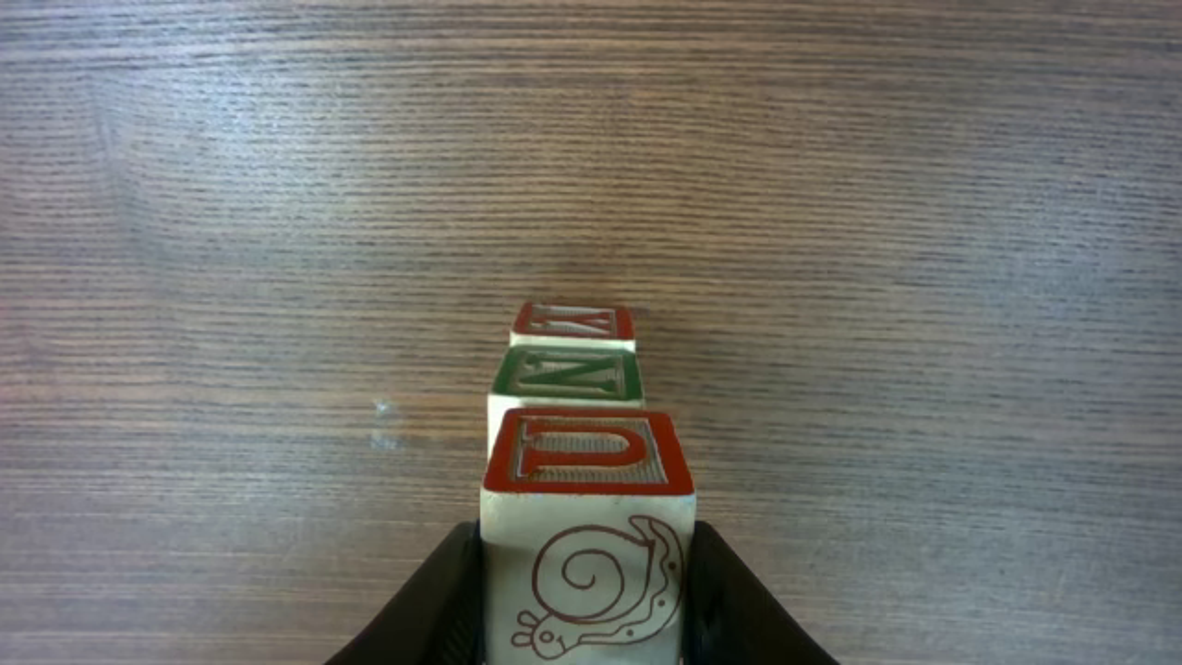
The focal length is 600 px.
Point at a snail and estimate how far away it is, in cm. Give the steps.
Pixel: (604, 569)
Edge pixels: (535, 598), (682, 569)
Apparent size = sqrt((682 - 535)^2 + (598 - 569)^2) = 150 px
Real size ≈ 2.1 cm
Depth = focal length * real size / apparent size = 600 * 2.1 / 150 = 8.4 cm
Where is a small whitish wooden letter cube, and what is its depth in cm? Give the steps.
Pixel: (588, 501)
Edge pixels: (482, 536), (691, 536)
Apparent size = 691 - 482 = 209 px
Real size ≈ 2.9 cm
Depth = focal length * real size / apparent size = 600 * 2.9 / 209 = 8.3 cm
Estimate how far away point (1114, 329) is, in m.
0.171
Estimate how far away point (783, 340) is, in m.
0.173
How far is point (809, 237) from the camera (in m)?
0.164
